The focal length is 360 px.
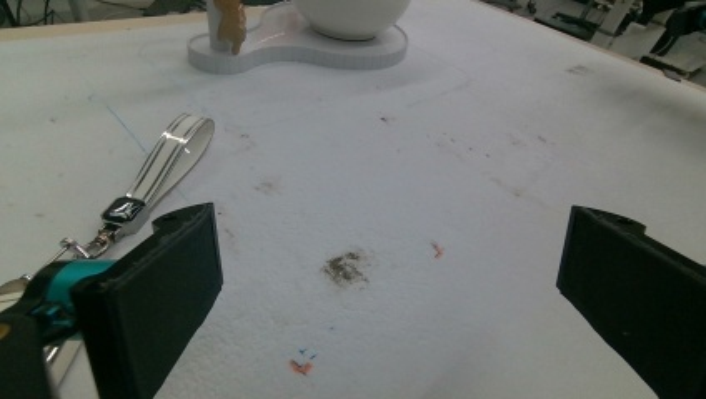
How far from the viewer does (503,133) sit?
321 millimetres

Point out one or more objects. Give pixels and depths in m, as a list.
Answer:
- key strap [162, 170]: 0.198 m

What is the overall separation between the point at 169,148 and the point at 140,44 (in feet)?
0.63

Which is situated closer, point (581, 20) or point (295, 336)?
point (295, 336)

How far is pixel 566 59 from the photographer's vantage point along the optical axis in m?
0.52

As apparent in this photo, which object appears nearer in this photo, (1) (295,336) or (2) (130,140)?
(1) (295,336)

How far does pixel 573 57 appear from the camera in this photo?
530mm

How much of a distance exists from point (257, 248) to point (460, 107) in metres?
0.25

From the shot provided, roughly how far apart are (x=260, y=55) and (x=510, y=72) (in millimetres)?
297

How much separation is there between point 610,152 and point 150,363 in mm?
387

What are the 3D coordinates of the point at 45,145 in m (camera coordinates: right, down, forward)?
(-0.185, -0.033, 0.216)

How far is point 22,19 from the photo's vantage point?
1375mm

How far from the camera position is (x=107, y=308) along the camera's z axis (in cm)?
5.4

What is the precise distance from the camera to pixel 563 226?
0.24m

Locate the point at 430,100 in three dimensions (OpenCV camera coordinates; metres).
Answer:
(0.073, -0.094, 0.343)

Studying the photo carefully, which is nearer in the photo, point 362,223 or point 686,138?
point 362,223

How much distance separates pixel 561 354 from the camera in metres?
0.17

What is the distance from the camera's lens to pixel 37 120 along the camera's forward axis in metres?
0.23
